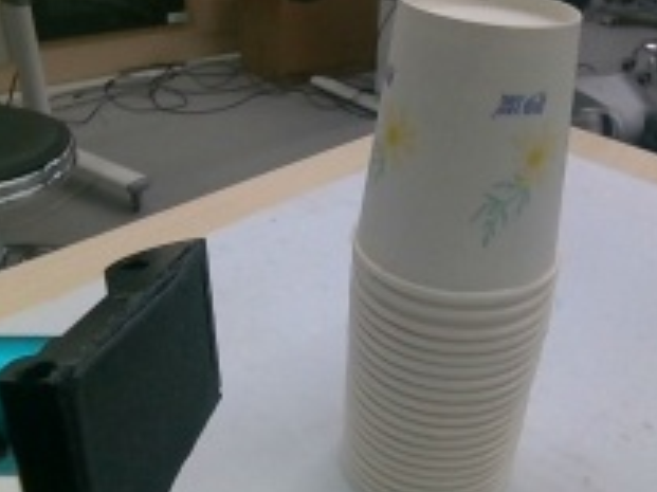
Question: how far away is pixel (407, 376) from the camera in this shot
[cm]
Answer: About 22.8 cm.

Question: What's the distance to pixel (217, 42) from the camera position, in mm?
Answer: About 2836 mm.

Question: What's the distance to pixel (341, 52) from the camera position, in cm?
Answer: About 267.6 cm.

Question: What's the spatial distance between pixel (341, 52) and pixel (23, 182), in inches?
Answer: About 72.6 in.

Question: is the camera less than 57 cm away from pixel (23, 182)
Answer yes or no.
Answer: No.

